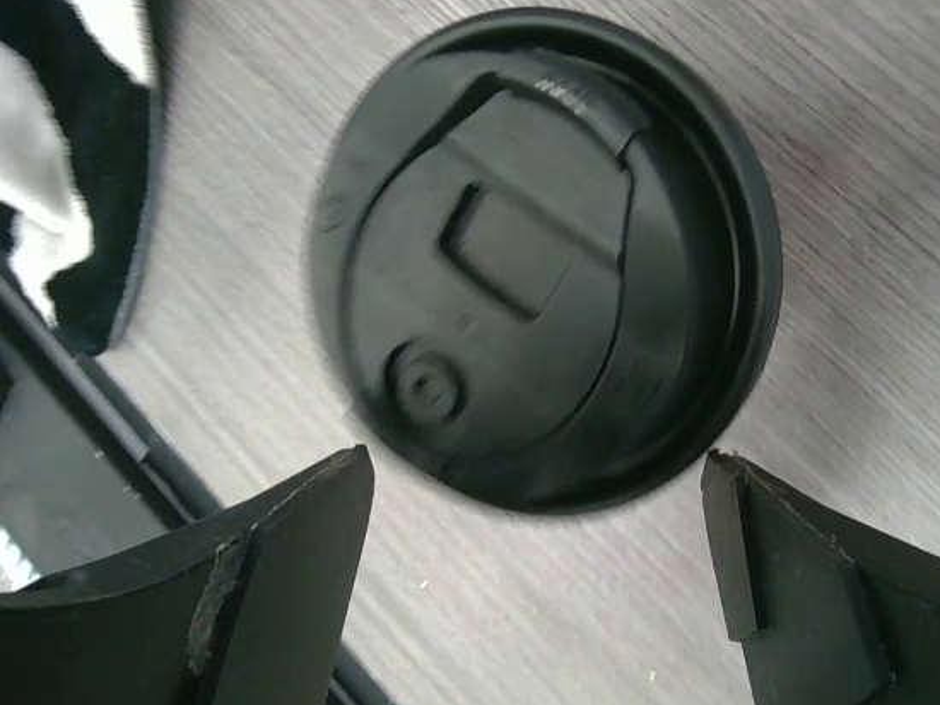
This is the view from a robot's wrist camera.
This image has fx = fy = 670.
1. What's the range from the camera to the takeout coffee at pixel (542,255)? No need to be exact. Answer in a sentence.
The takeout coffee at pixel (542,255) appears at a camera distance of 104 mm.
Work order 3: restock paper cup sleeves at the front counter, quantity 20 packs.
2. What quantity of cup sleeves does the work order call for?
20 packs
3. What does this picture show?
A black plastic cup lid seen from above on a grey wood-grain surface, with two dark gripper fingers at the bottom and some dark objects and black and white fabric on the left.
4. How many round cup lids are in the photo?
One
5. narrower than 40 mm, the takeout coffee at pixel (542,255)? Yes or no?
No.
